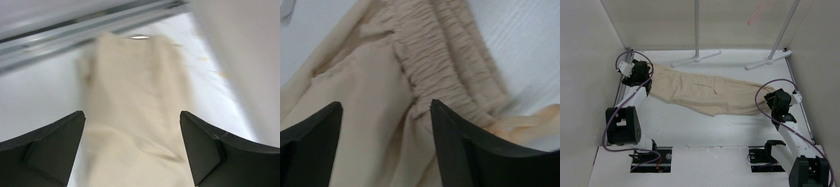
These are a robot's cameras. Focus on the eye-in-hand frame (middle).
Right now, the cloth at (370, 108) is 5.4 cm from the gripper tips.
